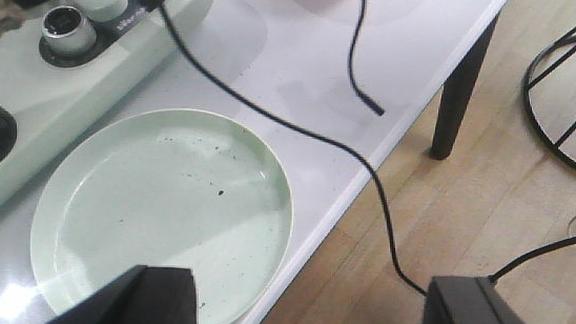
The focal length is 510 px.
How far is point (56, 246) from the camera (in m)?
0.37
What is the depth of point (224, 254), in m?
0.37
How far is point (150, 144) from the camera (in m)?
0.41
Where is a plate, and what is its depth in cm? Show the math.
Position in the image: (173, 186)
Opposite edges: (41, 195), (288, 241)
Size in the image = sqrt((288 - 41)^2 + (241 - 195)^2) = 251 px
Actual size ≈ 18.3 cm
Depth = focal length * actual size / size in the image = 510 * 18.3 / 251 = 37.2 cm
